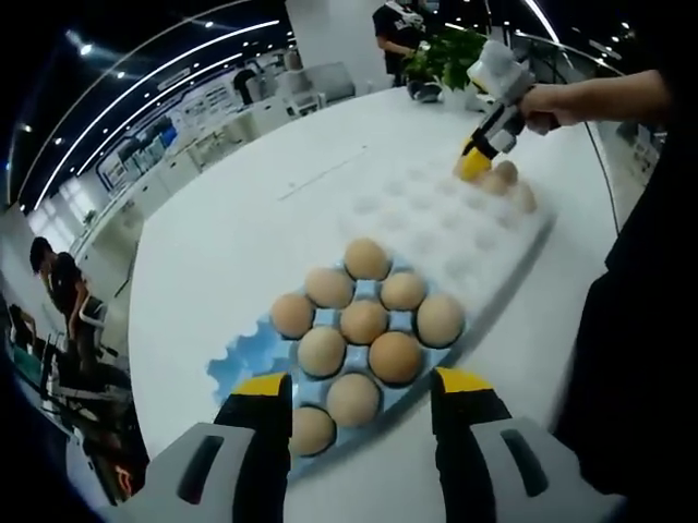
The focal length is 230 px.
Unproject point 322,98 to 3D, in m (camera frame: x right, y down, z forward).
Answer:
(-0.347, -1.693, 1.881)

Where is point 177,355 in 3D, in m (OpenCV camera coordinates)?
(-0.267, 0.134, 0.248)

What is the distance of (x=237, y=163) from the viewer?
66.8cm

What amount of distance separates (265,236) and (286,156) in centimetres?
34.7

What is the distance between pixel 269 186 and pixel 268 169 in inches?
4.47

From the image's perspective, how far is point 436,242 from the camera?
24.5 centimetres

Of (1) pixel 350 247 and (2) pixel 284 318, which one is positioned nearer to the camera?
(2) pixel 284 318

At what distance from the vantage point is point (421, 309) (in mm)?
190

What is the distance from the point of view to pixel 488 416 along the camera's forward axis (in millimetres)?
60

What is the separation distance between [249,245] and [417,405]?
1.114ft

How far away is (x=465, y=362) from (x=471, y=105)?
0.871 m

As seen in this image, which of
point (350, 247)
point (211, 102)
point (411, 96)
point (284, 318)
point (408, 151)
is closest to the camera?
point (284, 318)

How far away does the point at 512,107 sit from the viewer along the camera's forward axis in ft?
0.609

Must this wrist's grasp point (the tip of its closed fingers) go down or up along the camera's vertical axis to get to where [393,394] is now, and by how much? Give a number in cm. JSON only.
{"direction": "down", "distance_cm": 4.7}

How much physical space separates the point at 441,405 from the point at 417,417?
4.65 inches

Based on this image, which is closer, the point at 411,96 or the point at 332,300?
the point at 332,300

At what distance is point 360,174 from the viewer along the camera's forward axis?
1.398 feet

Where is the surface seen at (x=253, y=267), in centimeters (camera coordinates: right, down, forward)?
(-15.5, 0.3, 32.5)

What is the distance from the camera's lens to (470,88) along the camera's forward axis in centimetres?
56.6

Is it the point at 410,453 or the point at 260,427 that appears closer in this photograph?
the point at 260,427

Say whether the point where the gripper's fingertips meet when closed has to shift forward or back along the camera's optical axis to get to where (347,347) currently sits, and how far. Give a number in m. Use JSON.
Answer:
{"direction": "forward", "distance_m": 0.058}

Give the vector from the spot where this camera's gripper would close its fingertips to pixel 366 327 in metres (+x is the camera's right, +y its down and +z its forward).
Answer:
(0.011, -0.002, 0.055)

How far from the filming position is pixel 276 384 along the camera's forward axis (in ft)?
0.298

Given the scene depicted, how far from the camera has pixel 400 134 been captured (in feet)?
1.750

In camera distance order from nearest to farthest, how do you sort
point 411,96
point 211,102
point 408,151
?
point 408,151
point 411,96
point 211,102

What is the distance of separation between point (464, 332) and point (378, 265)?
10.5 centimetres

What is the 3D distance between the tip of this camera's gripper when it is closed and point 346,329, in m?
0.061
